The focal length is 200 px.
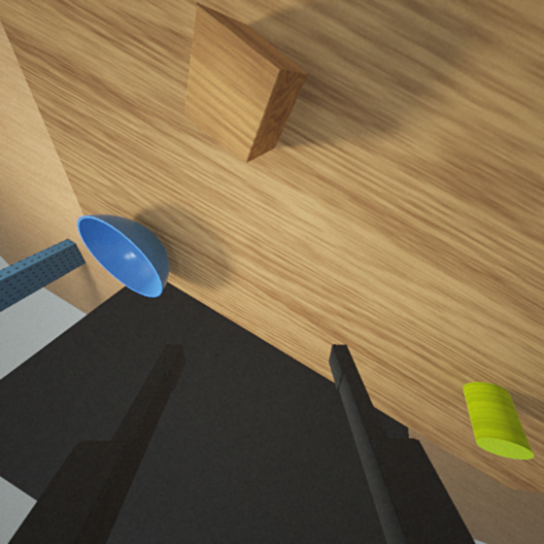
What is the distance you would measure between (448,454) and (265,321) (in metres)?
2.456

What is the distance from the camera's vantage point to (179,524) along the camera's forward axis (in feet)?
1.094

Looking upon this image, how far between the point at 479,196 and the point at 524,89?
0.050m

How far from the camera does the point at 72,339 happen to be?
1.421 ft

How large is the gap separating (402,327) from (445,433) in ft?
0.801

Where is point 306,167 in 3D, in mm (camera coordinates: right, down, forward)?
(26, -79, 154)

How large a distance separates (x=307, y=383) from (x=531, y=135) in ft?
1.869

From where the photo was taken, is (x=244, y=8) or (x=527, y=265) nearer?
(x=244, y=8)

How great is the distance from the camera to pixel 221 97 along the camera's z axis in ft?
0.349

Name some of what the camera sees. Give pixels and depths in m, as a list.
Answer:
- block [239, 85]: 0.100 m
- cylinder [496, 421]: 0.190 m
- bowl [125, 253]: 0.320 m

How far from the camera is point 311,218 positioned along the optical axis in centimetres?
17.7

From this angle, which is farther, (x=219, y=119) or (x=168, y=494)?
(x=168, y=494)

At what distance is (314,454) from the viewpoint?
451 millimetres

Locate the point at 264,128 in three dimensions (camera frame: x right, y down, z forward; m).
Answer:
(-0.004, -0.081, 0.115)

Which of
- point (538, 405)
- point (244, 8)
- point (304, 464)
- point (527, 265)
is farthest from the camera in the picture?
point (304, 464)

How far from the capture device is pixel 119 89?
17.4 centimetres

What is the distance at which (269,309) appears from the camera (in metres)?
0.288

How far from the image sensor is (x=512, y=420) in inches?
7.44
